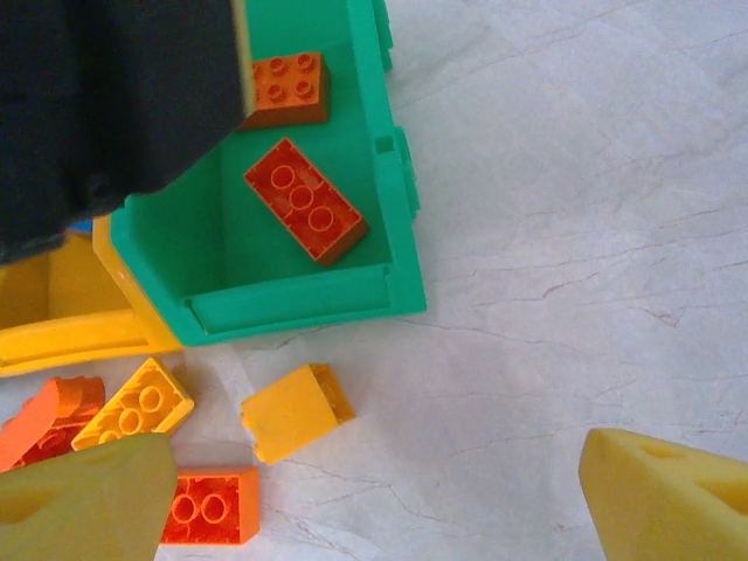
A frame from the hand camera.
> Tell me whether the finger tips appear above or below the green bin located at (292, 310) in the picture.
Below
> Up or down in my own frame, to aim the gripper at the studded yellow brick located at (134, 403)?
Down
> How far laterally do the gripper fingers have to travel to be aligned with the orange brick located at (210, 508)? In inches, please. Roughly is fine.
3 inches to the left
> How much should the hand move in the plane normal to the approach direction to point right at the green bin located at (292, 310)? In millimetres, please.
36 millimetres to the left, then 30 millimetres down
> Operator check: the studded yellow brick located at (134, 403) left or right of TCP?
Left
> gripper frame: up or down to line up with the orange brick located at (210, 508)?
Down
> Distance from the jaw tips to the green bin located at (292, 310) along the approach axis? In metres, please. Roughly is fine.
0.11 metres
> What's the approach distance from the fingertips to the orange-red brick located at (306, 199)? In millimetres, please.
167 millimetres
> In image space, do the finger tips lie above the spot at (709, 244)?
No
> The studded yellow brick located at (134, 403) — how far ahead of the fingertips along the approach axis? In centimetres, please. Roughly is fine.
12 centimetres
